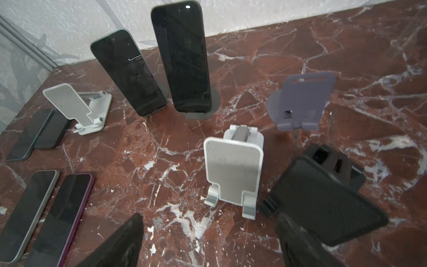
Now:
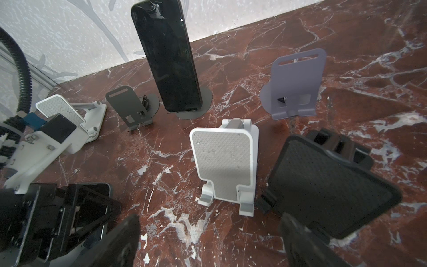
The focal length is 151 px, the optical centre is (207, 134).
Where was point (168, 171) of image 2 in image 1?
[174, 168]
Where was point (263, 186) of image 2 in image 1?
[265, 192]
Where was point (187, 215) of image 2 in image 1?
[192, 212]
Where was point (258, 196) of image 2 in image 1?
[260, 200]
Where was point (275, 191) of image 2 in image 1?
[277, 199]
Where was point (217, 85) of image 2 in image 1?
[225, 87]
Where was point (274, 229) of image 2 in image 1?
[272, 231]
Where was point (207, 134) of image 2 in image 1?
[220, 144]
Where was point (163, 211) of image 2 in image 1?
[169, 207]
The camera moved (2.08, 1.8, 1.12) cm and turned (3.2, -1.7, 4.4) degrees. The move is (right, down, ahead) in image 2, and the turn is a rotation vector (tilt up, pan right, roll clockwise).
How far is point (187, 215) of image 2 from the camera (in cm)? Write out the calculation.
Match in image 1: (192, 212)
Lens distortion: small, but non-square pixels can throw off triangulation
Depth by eye: about 20.9 cm
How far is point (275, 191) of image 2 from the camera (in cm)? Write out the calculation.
Match in image 1: (277, 199)
Lens distortion: small
With the camera's turn undone = (277, 199) rotated by (-3.2, 1.7, -4.4) degrees = (290, 204)
Shift in x = 290 - 275 = 15 px
Pixels from centre = 290 - 207 = 83 px
Depth = (focal length * move right - pixels from centre * move ahead) / shift = (151 * 2.08 - 83 * 1.12) / 15 = (314.08 - 92.96) / 15 = 221.12 / 15 = 14.7 cm
